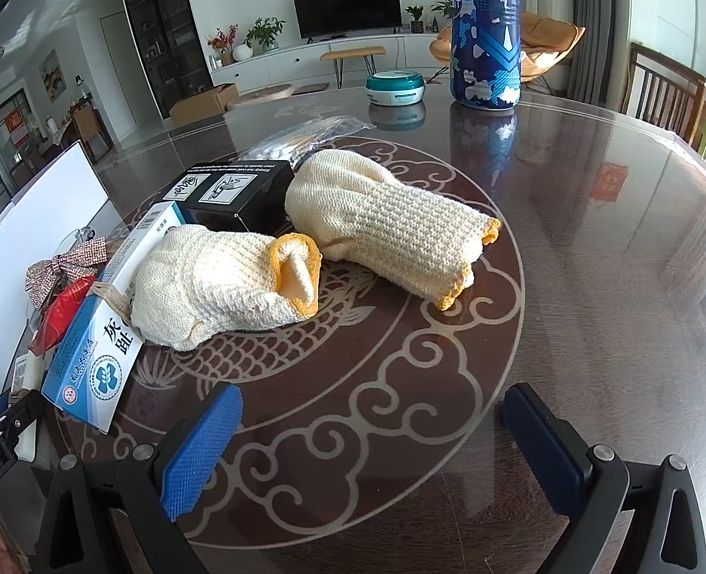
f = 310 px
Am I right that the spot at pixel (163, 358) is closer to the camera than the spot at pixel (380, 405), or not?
No.

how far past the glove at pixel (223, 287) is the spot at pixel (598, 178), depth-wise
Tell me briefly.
64 mm behind.

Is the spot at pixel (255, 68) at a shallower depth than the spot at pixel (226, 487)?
No.

